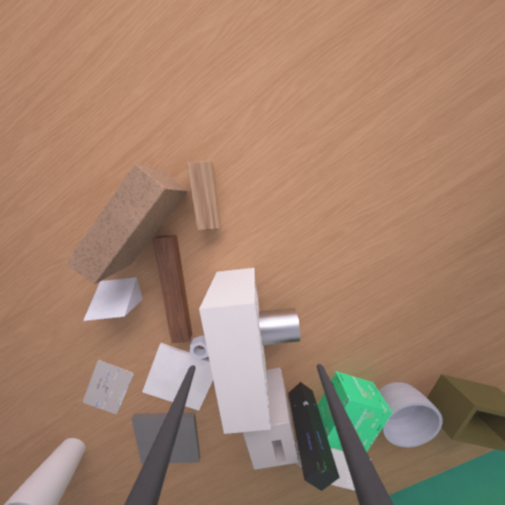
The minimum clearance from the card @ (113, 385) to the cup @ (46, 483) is 3 in.
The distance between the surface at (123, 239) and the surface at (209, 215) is 3 in.
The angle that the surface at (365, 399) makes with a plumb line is 0 degrees.
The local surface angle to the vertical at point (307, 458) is 0 degrees.
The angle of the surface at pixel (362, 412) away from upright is 90 degrees.
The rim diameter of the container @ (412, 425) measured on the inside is 3 in.
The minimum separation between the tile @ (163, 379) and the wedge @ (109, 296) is 3 in.
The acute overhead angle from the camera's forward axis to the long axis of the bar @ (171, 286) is 4 degrees.
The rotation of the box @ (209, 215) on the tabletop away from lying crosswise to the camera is 85 degrees.
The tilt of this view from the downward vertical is 15 degrees.
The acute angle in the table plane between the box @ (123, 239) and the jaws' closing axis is 48 degrees.
